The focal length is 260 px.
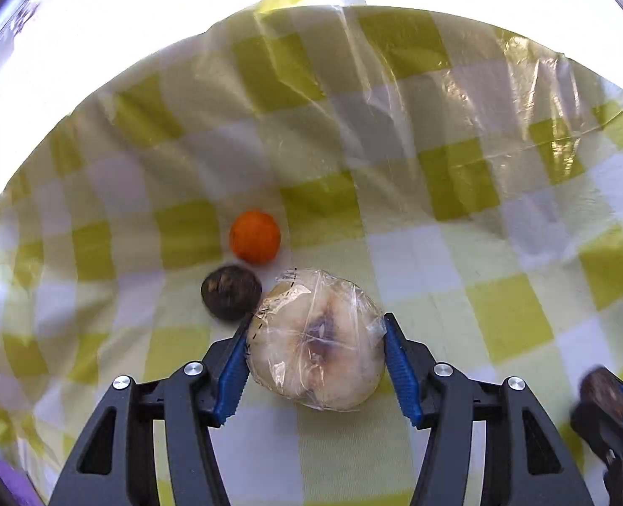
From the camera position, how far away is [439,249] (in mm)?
175

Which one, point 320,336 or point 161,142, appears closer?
point 320,336

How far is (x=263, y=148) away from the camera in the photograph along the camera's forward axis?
0.171 metres

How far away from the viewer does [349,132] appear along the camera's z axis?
171mm

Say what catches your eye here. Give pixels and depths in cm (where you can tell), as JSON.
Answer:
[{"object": "small dark wrinkled fruit", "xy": [231, 292], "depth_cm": 16.1}, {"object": "crinkled clear plastic sheet", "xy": [467, 103]}, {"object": "orange", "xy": [255, 237], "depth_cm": 18.3}, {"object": "checked tablecloth", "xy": [509, 313], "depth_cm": 13.2}]

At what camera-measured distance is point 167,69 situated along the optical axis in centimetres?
12.3

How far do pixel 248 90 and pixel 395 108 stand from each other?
103mm

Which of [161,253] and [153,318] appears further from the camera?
[161,253]

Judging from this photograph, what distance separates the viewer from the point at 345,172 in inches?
7.38

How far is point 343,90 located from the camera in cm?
15.1

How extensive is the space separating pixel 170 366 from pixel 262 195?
5.77 inches

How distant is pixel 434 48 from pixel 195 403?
0.804 ft

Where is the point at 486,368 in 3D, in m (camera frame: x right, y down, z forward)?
(0.102, 0.068, 0.115)

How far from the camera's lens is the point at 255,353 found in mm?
101

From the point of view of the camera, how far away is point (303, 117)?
0.161 m

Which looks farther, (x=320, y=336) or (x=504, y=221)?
(x=504, y=221)

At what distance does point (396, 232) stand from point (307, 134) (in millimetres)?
99

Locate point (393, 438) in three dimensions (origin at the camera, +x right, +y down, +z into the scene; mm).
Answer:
(42, 97, 105)
